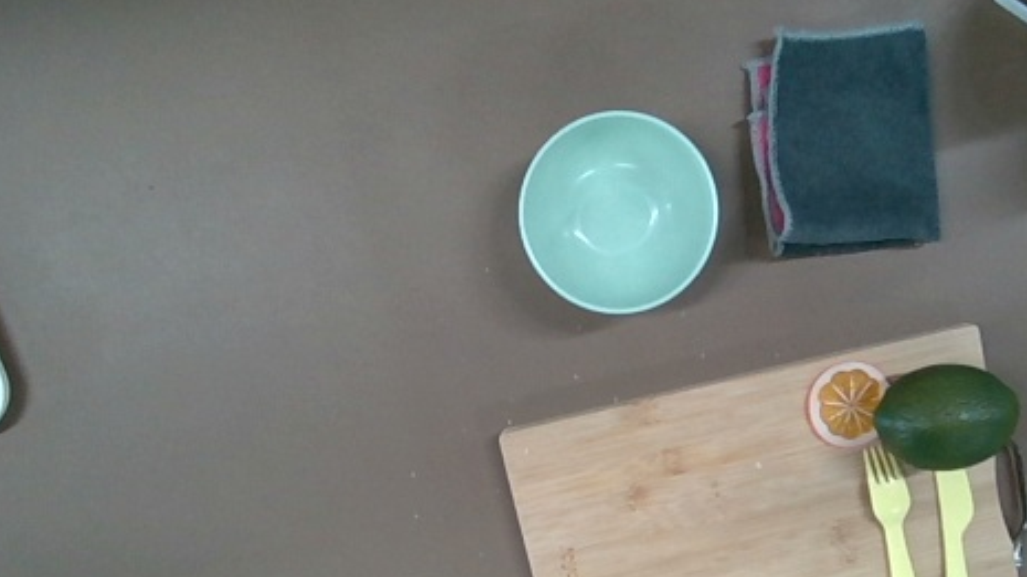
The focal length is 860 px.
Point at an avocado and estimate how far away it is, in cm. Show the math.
Pixel: (946, 416)
Edges: (875, 417), (1017, 417)
Apparent size = 1017 - 875 = 142 px
Physical size: about 8.2 cm
Distance = focal length * physical size / apparent size = 860 * 8.2 / 142 = 49.7 cm
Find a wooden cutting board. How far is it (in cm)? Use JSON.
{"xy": [705, 540], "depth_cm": 58.3}
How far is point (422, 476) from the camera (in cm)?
58.7
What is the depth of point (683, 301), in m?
0.57
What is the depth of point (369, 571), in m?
0.59
